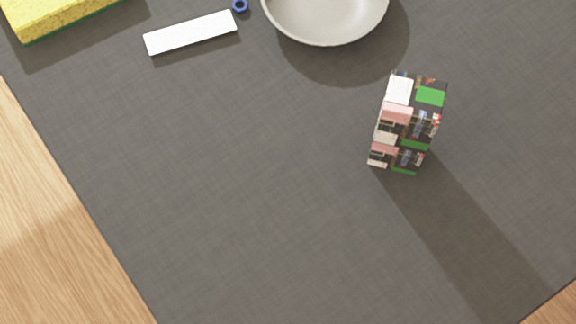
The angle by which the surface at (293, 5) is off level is 2°.
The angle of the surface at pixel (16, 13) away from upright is 90°.
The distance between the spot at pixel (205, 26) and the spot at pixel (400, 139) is 8 inches.
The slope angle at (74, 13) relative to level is 90°.
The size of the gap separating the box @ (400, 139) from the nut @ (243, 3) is 6 inches.
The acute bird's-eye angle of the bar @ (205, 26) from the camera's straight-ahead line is 69°.
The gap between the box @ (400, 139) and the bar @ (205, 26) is 6 inches.
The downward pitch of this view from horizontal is 68°.
